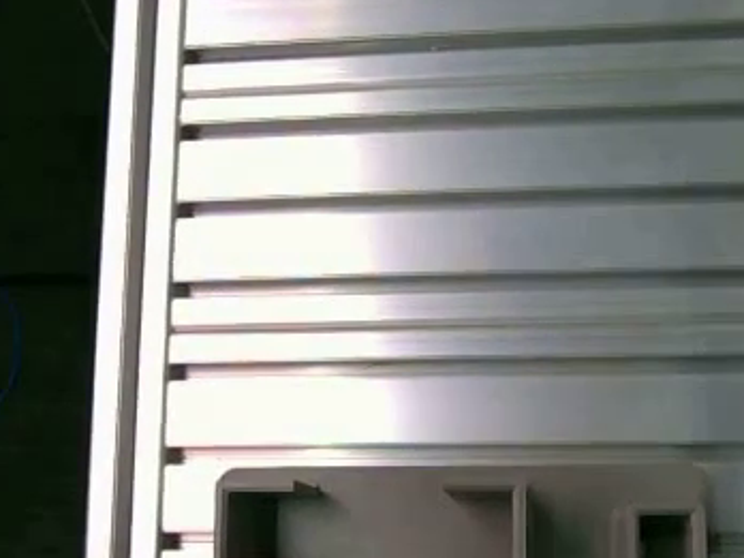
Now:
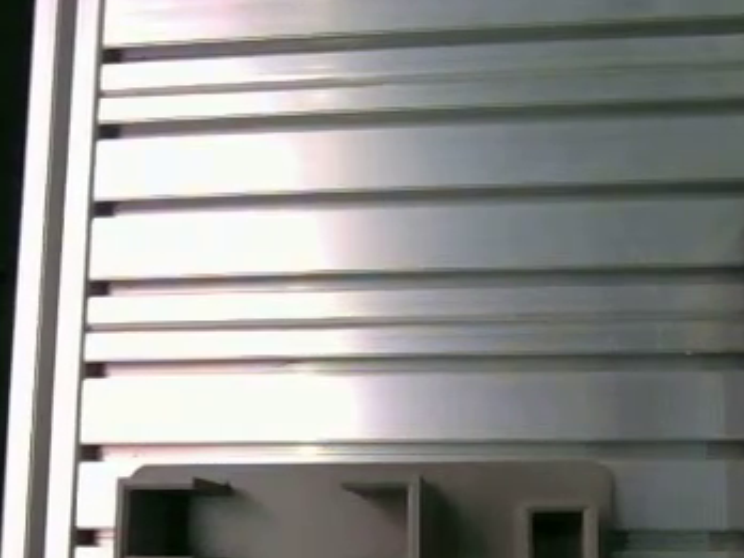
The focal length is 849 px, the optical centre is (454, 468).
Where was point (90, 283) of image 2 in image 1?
[174, 284]
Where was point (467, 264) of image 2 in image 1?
[557, 265]
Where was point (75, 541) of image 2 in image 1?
[162, 545]
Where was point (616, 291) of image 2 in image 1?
[709, 293]
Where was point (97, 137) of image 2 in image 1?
[179, 138]
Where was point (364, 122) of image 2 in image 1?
[454, 124]
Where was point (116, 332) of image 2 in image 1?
[201, 334]
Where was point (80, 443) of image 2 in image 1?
[165, 446]
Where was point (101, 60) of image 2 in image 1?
[183, 61]
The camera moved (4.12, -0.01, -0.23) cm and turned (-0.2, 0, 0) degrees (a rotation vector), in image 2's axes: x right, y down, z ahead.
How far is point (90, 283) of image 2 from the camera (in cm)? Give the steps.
In image 1: (174, 284)
Lens distortion: small
With the camera's turn undone = (174, 284) rotated by (0.2, 0, 0) degrees = (174, 281)
Parallax in x = 174 - 90 = 84 px
Pixels from centre = 174 - 454 = -280 px
Depth = (focal length · move right - pixels from centre · move ahead) / parallax = (849 · 4.12 - (-280) · (-0.23)) / 84 = (3497.88 - 64.4) / 84 = 3433.48 / 84 = 40.9 cm
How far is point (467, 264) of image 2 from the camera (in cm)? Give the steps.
In image 1: (557, 265)
Lens distortion: small
With the camera's turn undone = (557, 265) rotated by (0.2, 0, 0) degrees = (557, 262)
Parallax in x = 557 - 467 = 90 px
Pixels from centre = 557 - 454 = 103 px
Depth = (focal length · move right - pixels from centre · move ahead) / parallax = (849 · 4.12 - 103 · (-0.23)) / 90 = (3497.88 - (-23.69)) / 90 = 3521.57 / 90 = 39.1 cm
